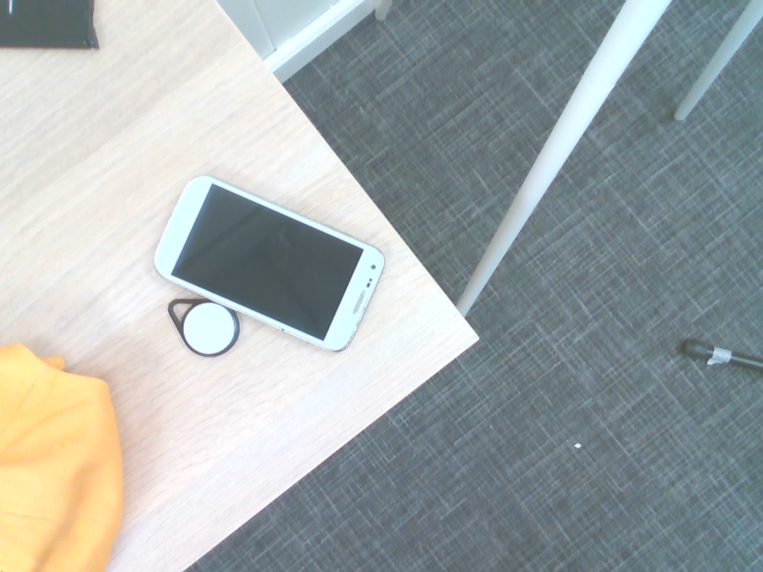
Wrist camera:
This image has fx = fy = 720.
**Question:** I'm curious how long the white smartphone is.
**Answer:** 12.9 centimeters.

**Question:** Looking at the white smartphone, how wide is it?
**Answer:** 6.6 centimeters.

